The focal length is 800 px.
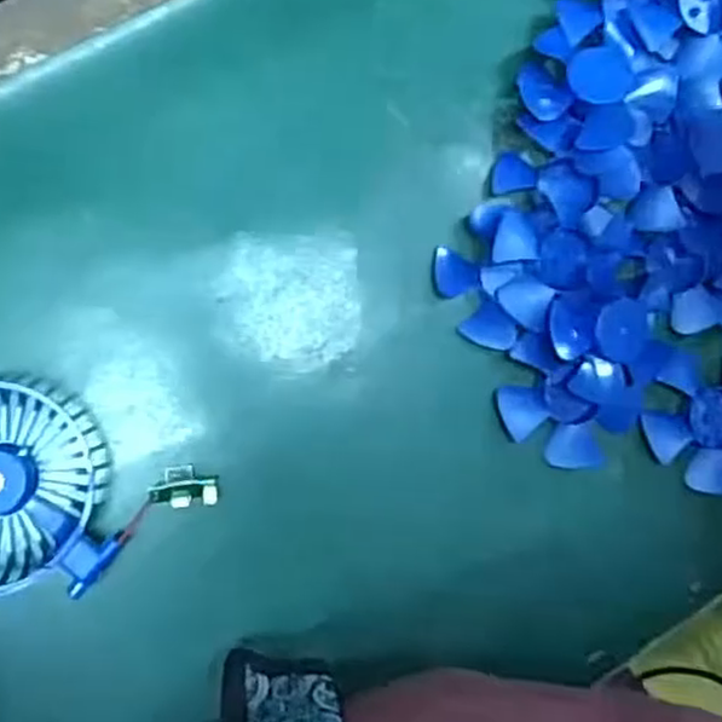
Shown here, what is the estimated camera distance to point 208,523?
1.340 feet

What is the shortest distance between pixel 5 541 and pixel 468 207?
277 millimetres

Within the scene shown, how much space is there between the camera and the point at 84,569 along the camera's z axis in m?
0.35

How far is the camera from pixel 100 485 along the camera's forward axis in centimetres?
39.4

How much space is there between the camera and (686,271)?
0.43 metres

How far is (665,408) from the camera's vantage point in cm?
43.3

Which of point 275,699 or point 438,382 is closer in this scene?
point 275,699

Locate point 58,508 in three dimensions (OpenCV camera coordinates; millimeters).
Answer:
(-145, 66, 377)

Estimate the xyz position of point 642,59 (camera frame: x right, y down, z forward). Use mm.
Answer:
(141, -156, 405)

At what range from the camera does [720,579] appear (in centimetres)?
43.6

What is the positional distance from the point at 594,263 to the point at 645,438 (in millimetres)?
95

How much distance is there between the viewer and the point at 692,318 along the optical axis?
0.43m

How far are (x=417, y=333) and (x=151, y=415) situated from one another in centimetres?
14.3

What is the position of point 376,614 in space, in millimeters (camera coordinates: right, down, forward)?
(5, 122, 417)

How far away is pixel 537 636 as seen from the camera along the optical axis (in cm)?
42.6

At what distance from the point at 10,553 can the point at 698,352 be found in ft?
1.18

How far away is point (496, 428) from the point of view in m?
0.42

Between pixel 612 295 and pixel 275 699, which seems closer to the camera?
pixel 275 699

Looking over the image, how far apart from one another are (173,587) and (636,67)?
34.7 cm

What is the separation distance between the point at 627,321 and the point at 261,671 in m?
0.24
